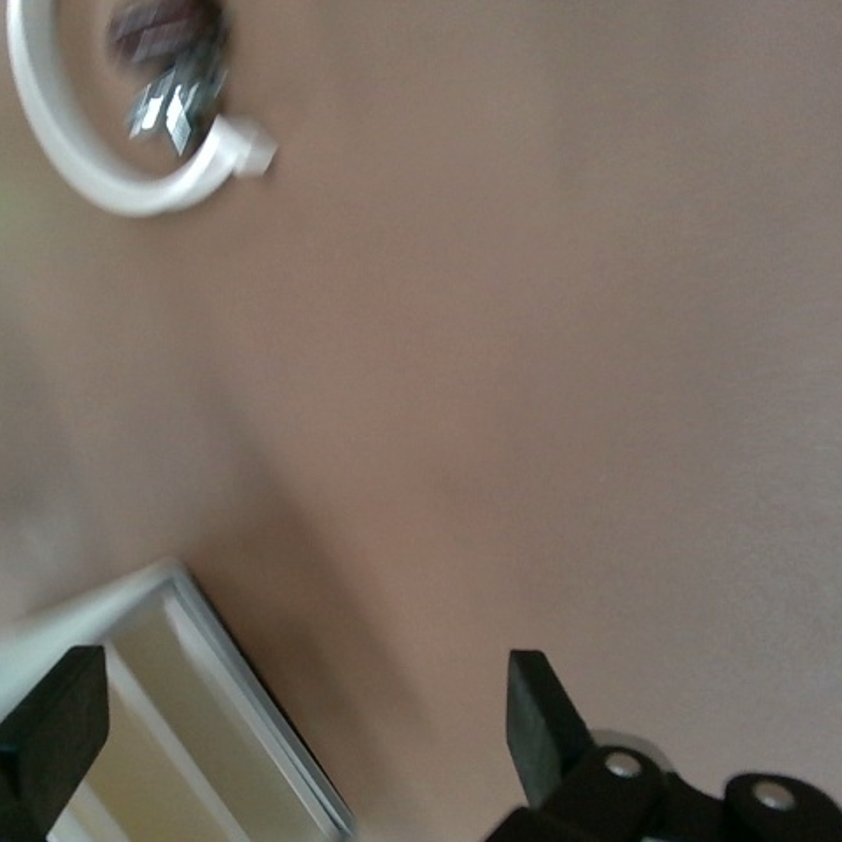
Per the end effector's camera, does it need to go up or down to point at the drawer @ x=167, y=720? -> down
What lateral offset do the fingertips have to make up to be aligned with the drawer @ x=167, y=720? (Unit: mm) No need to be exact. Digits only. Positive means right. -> -123
